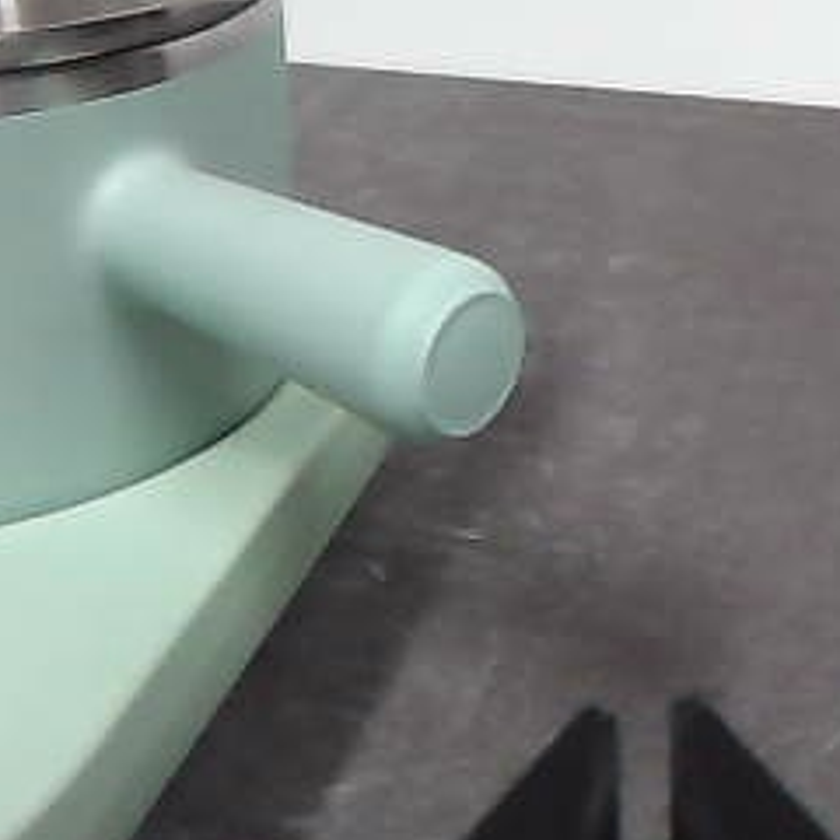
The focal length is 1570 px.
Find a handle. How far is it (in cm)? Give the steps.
Pixel: (404, 330)
Edges: (277, 365), (329, 216)
Size in the image = √((329 - 277)² + (365 - 216)²) = 158 px
Physical size ≈ 2.7 cm
Distance from the camera = focal length · physical size / size in the image = 1570 · 2.7 / 158 = 26.8 cm
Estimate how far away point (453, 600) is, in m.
0.376
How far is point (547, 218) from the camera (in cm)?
59.5
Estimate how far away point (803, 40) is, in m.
0.718
